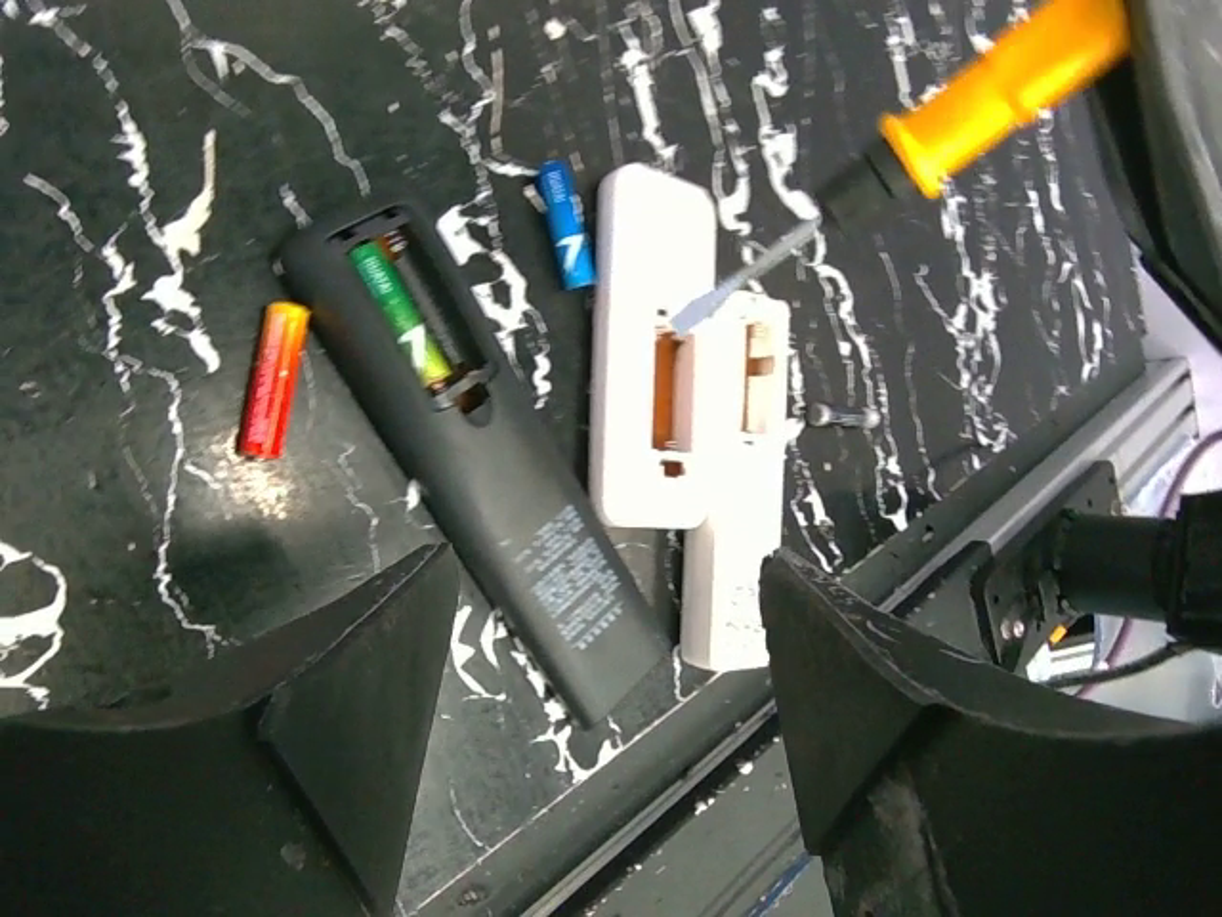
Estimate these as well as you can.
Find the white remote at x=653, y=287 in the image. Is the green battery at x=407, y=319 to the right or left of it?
left
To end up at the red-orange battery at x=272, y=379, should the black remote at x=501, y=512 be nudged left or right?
left
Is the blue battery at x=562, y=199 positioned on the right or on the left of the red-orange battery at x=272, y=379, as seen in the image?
right
